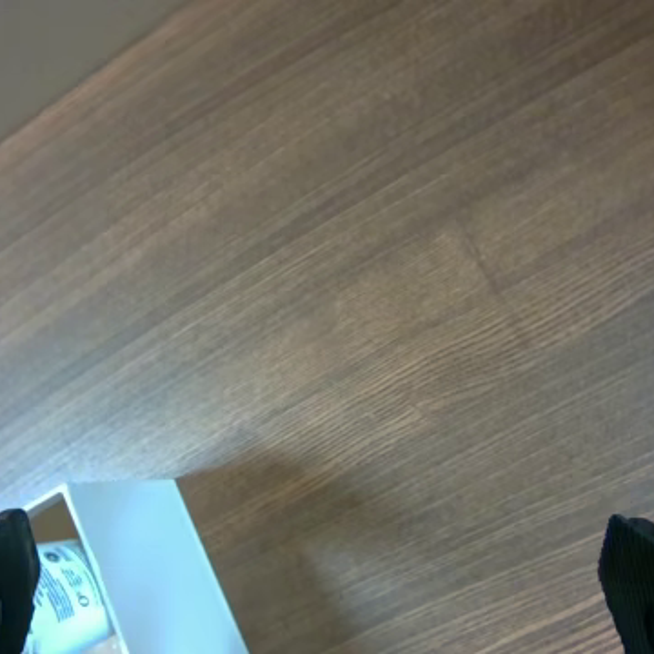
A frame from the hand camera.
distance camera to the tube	10.1 in
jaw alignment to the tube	Left 4.6 in, down 6.2 in
